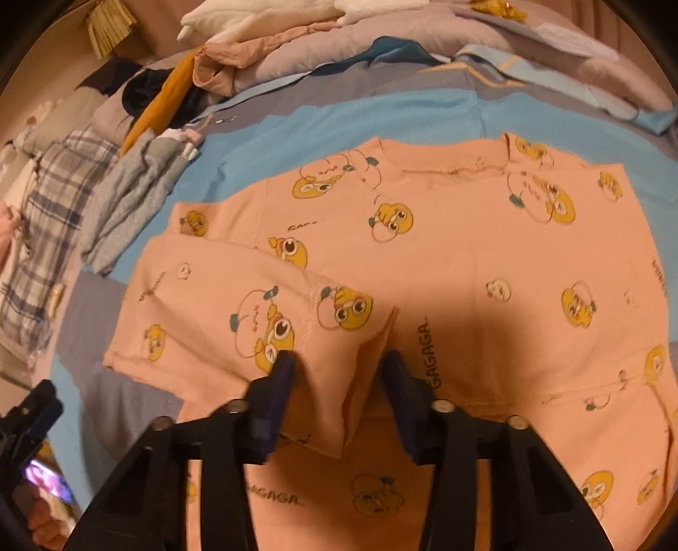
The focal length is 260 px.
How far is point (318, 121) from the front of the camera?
0.710ft

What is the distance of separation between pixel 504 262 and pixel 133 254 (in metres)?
0.37

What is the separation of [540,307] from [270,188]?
202 mm

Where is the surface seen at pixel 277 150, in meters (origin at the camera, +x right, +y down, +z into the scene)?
(-0.057, -0.132, 0.215)

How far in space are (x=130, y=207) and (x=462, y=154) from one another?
0.39 metres

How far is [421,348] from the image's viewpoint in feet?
0.38

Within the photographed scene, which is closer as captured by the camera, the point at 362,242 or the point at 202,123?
the point at 362,242

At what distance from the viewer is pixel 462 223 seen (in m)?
0.13

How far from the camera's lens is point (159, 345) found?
0.440ft

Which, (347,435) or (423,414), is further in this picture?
(347,435)

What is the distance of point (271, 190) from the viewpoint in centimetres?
19.4

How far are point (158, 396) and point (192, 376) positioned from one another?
59 mm

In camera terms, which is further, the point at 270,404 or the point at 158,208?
the point at 158,208

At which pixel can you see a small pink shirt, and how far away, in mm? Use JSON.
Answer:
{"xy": [466, 263], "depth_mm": 124}

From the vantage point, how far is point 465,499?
4.1 centimetres

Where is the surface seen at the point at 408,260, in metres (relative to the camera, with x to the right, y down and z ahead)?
(0.037, -0.017, 0.136)

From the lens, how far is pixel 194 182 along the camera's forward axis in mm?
256

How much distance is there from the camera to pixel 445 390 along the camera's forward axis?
103 millimetres
